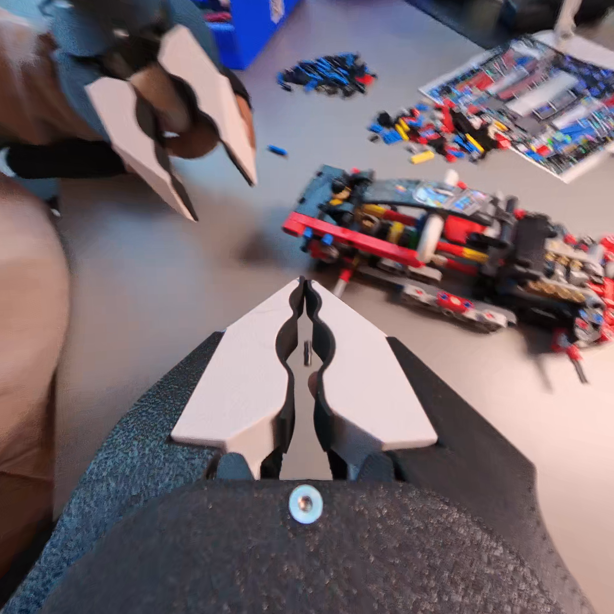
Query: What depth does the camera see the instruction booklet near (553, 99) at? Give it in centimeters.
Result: 31.4 centimeters
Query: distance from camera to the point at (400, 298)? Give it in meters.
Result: 0.225 meters
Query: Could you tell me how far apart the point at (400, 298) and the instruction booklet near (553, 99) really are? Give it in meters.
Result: 0.315 meters
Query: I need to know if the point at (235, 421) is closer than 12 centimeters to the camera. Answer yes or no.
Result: yes
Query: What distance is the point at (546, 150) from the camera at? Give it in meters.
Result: 0.286 meters
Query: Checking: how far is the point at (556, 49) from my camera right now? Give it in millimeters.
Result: 356 millimeters
